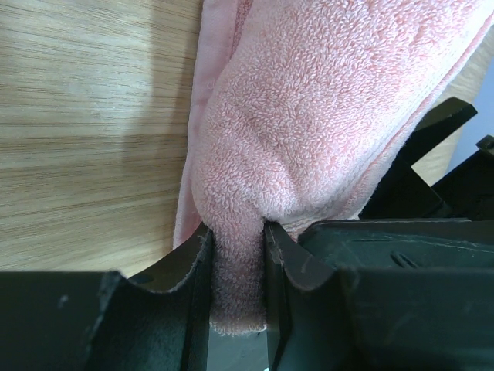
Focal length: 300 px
The range from the camera to the salmon-pink terry towel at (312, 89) is 12.1 centimeters.
Aligning the TCP with the salmon-pink terry towel requires a shift to the right.
